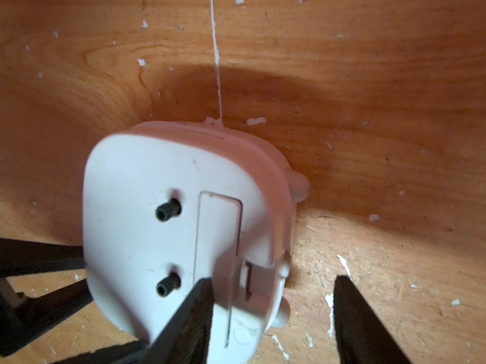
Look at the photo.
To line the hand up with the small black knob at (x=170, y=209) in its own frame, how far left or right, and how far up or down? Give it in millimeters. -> left: 40 mm, up: 23 mm
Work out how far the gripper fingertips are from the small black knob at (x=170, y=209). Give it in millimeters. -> 49 mm
